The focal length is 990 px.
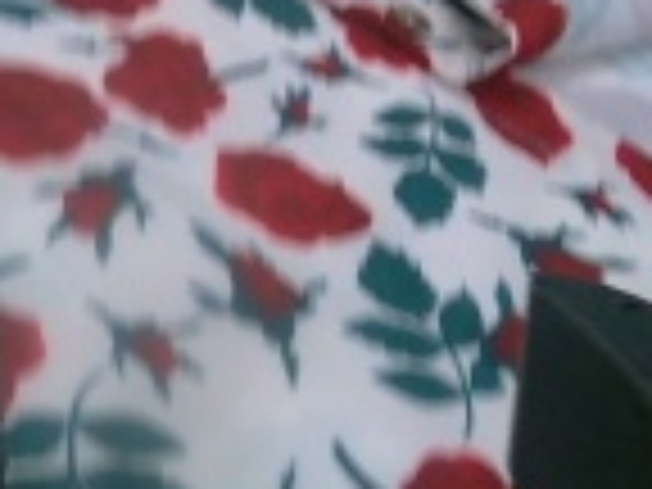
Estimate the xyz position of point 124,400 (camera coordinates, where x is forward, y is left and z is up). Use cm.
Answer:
(16.0, 3.4, -2.6)

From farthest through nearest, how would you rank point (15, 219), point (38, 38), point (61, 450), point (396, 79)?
point (396, 79) → point (38, 38) → point (15, 219) → point (61, 450)

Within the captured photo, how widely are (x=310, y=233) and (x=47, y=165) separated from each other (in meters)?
0.054

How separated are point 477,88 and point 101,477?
14.5 centimetres

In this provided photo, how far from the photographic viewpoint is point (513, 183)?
0.770 feet

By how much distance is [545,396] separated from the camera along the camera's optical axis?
100 mm

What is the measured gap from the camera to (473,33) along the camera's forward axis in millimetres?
267

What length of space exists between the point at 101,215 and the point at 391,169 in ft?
0.229

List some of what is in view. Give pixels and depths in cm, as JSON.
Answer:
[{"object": "shirt", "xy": [224, 129], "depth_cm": 21.3}]

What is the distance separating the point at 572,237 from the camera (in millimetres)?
230

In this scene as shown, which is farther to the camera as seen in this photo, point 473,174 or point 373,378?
point 473,174

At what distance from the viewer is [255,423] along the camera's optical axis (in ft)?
0.549

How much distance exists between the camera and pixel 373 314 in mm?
193

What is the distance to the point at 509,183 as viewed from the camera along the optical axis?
0.769ft

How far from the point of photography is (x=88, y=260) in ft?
0.575

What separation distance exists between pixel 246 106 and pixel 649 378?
148 millimetres

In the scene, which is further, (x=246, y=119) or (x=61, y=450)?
(x=246, y=119)

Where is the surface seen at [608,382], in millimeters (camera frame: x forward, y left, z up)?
(90, -24, -12)
